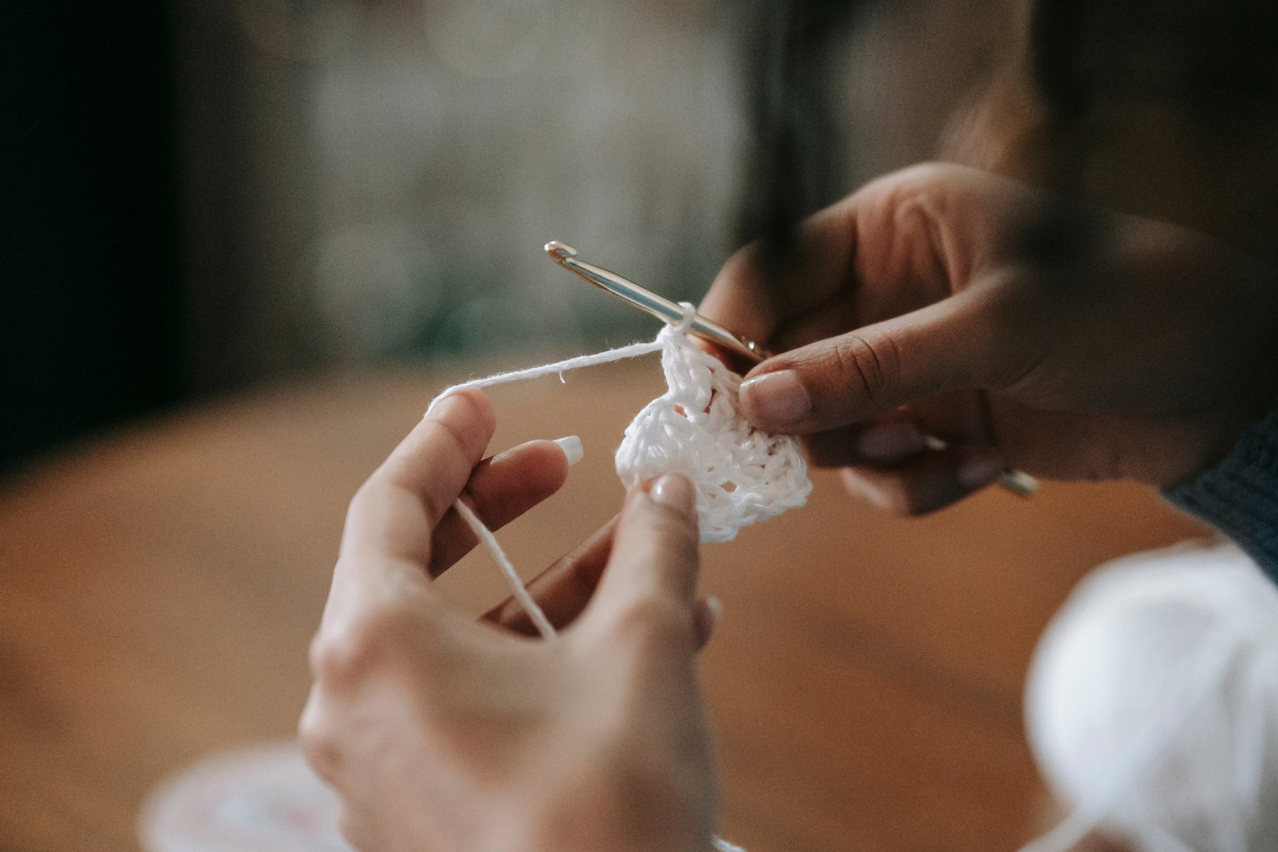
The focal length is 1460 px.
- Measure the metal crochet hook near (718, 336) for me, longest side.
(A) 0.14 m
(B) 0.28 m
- (A)
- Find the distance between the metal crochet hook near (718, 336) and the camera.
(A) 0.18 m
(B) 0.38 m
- (B)
